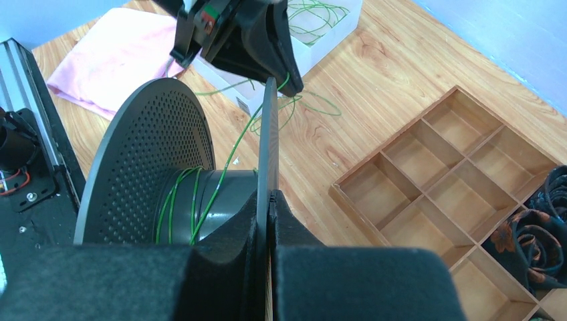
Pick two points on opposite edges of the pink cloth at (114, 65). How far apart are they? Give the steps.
True size ≈ 23.6 cm
Endpoints: (78, 105), (161, 15)
Size in the image = √((161 - 78)² + (105 - 15)²) = 122 px
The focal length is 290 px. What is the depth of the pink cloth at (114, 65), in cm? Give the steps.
Depth = focal length × true size / size in the image = 290 × 23.6 / 122 = 56.1 cm
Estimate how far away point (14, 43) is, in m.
0.617
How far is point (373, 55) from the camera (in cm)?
53.8
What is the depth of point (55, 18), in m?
0.633
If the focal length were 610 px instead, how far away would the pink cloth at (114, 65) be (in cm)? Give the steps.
Depth = focal length × true size / size in the image = 610 × 23.6 / 122 = 118.0 cm
